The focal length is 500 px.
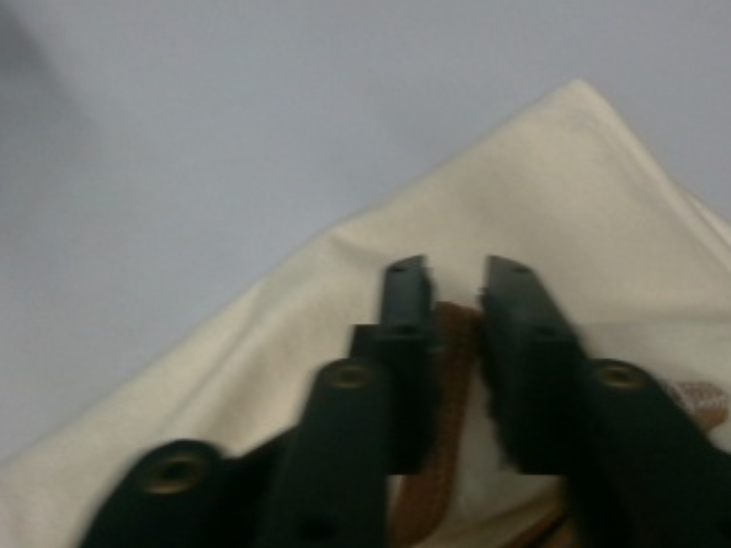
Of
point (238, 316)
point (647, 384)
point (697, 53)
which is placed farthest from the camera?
point (697, 53)

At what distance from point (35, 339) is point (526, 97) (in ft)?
0.574

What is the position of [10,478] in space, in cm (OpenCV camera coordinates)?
(-9.2, 5.3, 13.7)

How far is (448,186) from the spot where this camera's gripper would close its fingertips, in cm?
6.0

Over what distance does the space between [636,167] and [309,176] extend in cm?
10.7

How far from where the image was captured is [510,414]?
7.4 cm

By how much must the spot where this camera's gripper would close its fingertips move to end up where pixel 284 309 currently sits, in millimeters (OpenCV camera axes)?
(-39, 3, 18)

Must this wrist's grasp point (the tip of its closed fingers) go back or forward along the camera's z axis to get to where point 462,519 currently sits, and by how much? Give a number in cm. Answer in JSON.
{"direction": "back", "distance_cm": 1.8}

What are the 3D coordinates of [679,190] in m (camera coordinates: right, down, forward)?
(0.100, -0.026, 0.149)

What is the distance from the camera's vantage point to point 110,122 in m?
0.186

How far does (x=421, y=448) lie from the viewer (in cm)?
7.7

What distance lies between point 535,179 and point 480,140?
23mm

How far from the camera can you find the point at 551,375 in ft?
0.234

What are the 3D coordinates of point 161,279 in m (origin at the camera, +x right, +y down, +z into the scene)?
(-0.062, 0.002, 0.157)

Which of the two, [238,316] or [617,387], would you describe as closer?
[617,387]

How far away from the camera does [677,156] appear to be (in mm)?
155

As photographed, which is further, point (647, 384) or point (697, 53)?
point (697, 53)

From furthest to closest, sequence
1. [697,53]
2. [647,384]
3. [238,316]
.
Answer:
[697,53] > [238,316] > [647,384]

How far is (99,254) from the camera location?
0.163 meters

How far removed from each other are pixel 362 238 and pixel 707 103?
0.129 m

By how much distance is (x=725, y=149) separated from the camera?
0.505 feet

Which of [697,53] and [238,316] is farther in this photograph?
[697,53]

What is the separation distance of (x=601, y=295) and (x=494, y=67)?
0.094 meters

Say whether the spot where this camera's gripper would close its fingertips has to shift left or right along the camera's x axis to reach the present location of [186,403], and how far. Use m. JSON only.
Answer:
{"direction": "left", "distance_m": 0.060}

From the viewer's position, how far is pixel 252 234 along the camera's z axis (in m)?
0.160

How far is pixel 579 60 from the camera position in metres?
0.176

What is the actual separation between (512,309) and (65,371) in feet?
0.429
